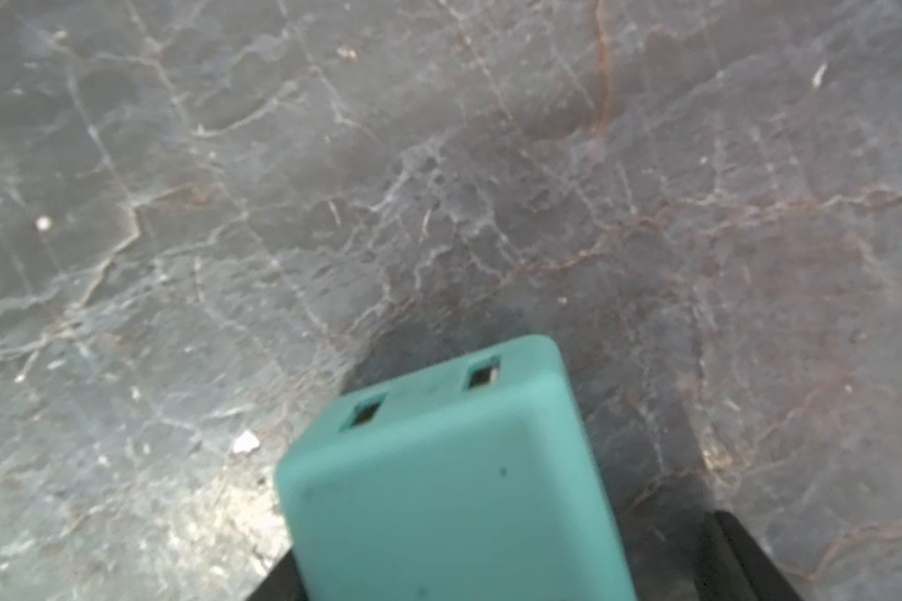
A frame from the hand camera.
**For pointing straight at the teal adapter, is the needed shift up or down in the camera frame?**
up

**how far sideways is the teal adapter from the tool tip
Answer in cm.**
0.7 cm to the left

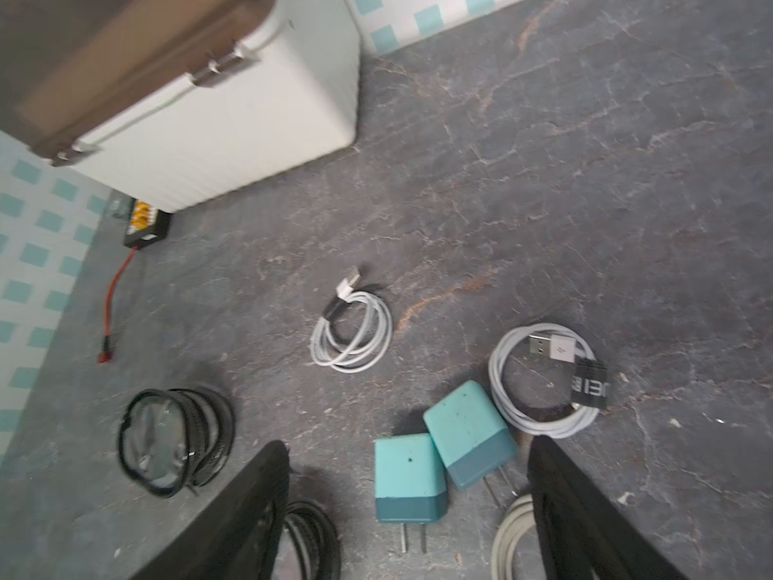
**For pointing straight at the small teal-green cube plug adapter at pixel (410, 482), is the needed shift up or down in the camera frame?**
down

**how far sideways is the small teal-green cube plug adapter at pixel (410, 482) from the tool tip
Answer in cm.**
0.3 cm to the right

